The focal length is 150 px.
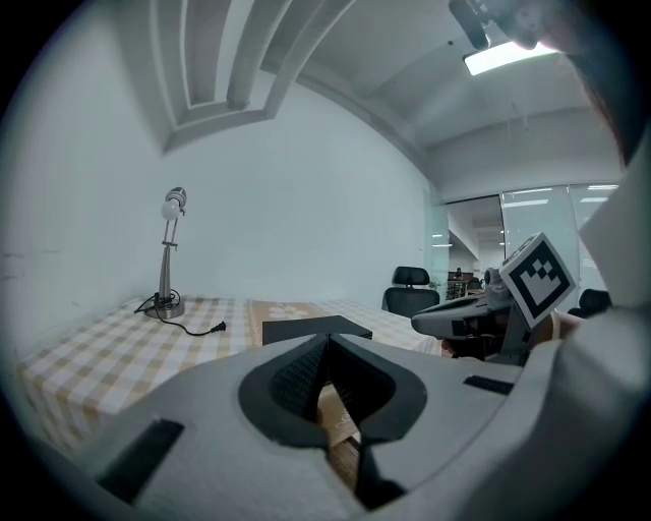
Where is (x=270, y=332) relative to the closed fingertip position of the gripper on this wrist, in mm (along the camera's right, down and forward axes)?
(-109, 81, 150)

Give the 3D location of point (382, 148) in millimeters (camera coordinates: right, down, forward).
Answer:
(597, -1139, 1304)

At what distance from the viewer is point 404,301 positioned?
1255mm

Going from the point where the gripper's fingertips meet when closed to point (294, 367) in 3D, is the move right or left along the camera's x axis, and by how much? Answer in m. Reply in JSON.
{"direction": "left", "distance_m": 0.023}

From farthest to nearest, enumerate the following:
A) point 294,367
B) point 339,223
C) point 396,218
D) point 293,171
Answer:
point 396,218
point 339,223
point 293,171
point 294,367

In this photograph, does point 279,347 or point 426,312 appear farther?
point 426,312

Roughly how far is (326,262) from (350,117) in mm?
1331

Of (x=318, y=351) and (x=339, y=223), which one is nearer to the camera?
(x=318, y=351)

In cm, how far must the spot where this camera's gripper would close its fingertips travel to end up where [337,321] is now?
26.6

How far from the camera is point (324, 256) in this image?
952mm

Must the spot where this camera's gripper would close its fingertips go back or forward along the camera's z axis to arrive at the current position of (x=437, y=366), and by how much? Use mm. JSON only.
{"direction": "back", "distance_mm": 58}

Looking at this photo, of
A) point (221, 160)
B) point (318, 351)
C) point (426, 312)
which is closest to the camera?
point (318, 351)

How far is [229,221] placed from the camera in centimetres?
66.8

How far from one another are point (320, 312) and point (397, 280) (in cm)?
94.1

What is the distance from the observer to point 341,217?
1018 mm

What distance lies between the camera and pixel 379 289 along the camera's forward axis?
124.1cm

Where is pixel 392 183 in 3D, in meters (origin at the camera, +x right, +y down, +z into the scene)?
(0.668, -0.751, 1.352)

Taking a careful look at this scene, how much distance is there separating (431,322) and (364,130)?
65.45 inches

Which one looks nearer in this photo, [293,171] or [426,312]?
[426,312]

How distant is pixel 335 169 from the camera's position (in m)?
0.992

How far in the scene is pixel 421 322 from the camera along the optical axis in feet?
0.584

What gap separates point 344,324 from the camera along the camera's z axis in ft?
1.104

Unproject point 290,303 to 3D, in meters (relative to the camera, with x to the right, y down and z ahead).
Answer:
(-0.182, 0.237, 0.794)

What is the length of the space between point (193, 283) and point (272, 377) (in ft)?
2.610

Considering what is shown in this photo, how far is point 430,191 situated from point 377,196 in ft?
4.523

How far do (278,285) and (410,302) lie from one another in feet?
3.754

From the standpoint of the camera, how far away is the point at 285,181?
811mm
